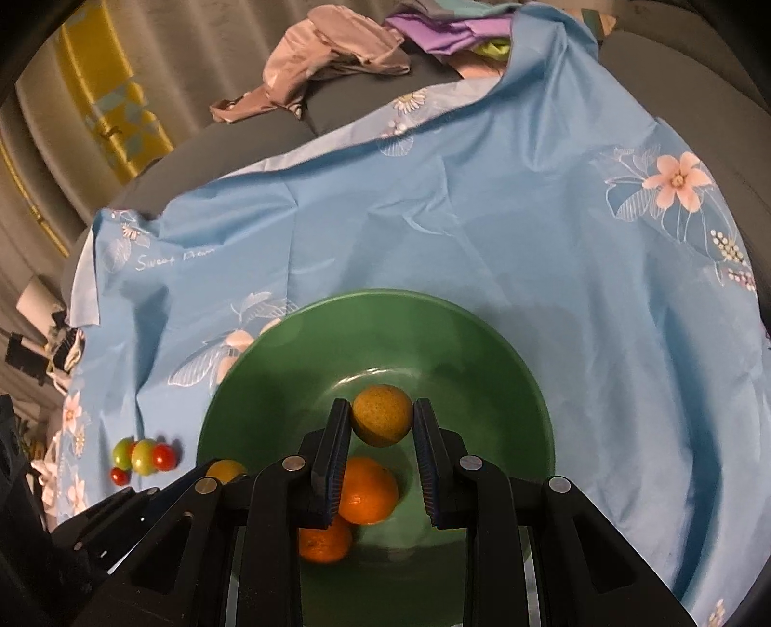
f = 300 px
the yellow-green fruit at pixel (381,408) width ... 2.2 centimetres
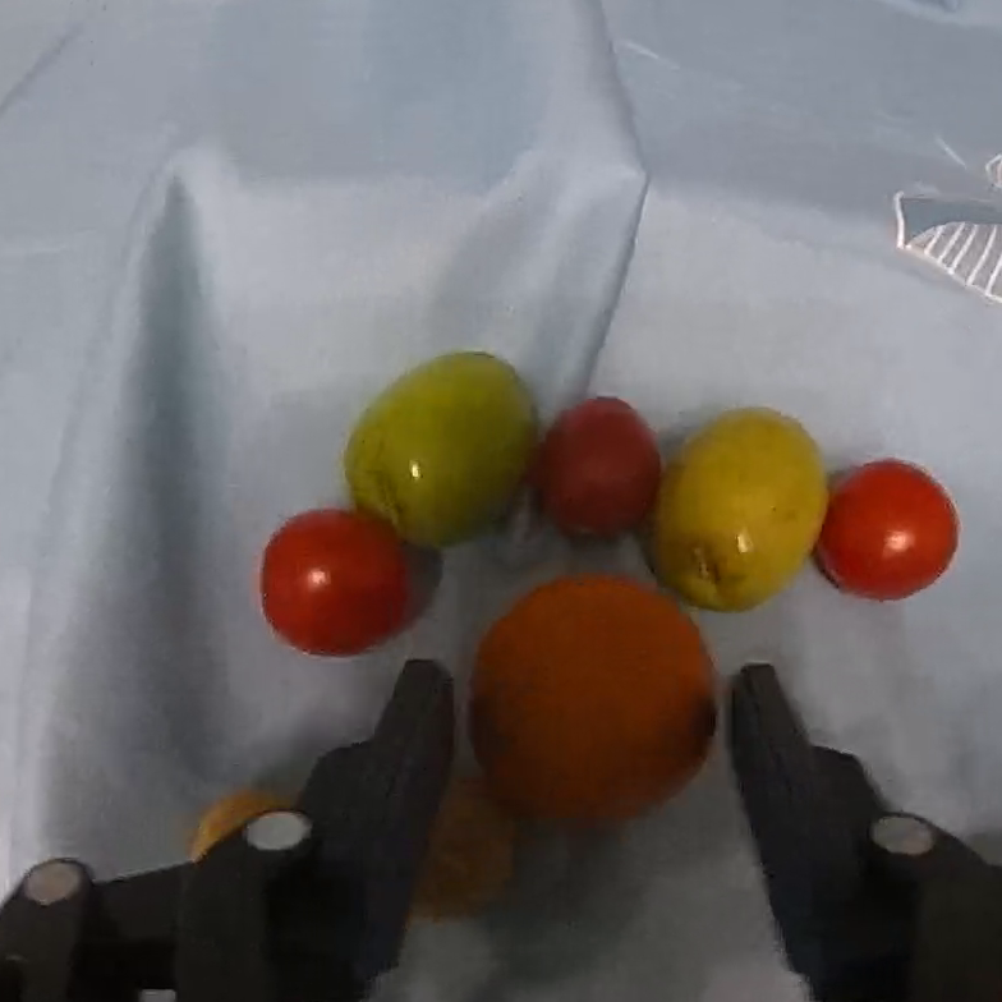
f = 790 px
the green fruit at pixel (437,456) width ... 3.1 centimetres
